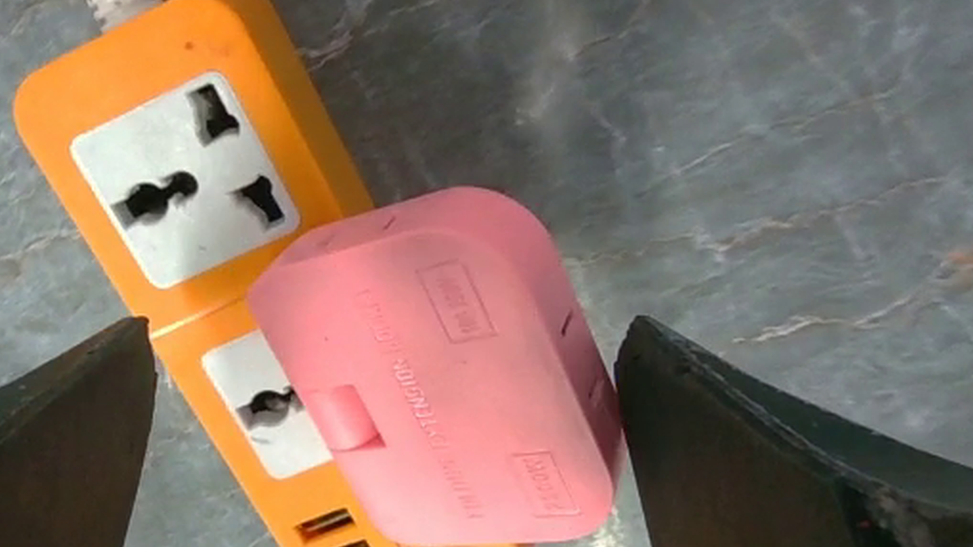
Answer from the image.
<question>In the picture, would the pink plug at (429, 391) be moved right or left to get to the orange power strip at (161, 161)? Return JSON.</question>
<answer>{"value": "left"}</answer>
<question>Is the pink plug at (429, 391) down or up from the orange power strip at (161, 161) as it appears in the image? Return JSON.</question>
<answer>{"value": "down"}</answer>
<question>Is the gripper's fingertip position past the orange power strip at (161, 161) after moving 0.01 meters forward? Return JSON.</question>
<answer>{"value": false}</answer>
